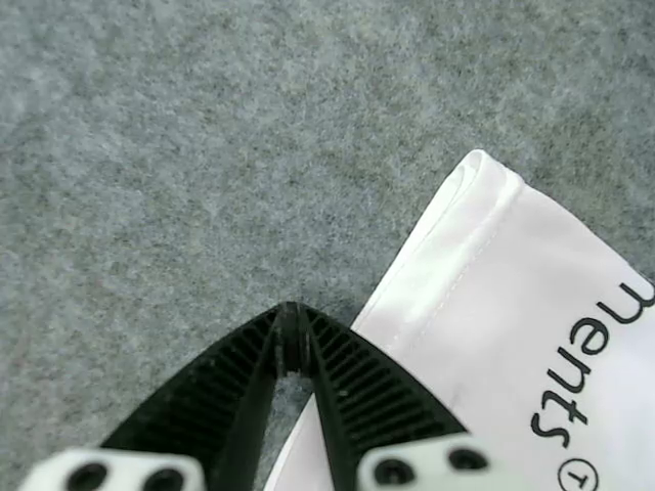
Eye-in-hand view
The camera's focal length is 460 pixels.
| point <441, 423> camera distance | 8.5 cm |
| Distance (point <441, 423>, point <467, 161>) | 9.2 cm |
| depth excess of point <377, 78> over point <290, 354> | 3.3 cm |
| distance camera to point <474, 74> | 15.6 cm |
